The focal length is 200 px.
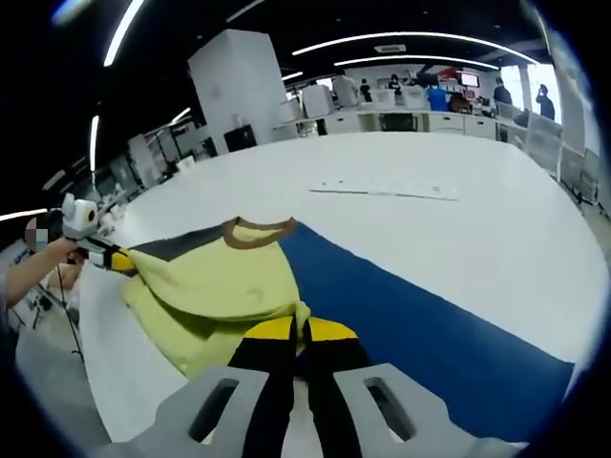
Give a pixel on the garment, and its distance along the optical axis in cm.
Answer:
[215, 281], 25.0 cm

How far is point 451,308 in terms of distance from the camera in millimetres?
140

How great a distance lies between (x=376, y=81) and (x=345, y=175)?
22.096 ft

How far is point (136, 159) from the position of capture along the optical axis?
3.902 meters

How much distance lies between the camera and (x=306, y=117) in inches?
88.76

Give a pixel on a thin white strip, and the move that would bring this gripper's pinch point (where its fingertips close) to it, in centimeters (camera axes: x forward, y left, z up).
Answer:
[381, 191], offset (21.9, -13.5, 12.7)

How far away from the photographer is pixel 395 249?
22.5cm

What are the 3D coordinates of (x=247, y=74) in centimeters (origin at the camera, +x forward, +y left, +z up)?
(217.7, 76.7, 220.8)

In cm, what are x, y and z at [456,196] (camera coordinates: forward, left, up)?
(27.7, -27.4, 6.0)

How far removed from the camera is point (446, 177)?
333 mm

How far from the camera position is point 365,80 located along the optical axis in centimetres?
497.4

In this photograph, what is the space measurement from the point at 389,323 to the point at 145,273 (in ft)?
1.096

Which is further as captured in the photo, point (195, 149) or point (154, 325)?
point (195, 149)

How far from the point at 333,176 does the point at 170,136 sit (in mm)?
6083

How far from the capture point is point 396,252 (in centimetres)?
22.1

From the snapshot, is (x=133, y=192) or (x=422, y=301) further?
(x=133, y=192)

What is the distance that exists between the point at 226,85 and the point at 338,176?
9.673 feet

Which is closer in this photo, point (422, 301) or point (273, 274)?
point (422, 301)

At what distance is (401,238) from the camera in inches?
9.36
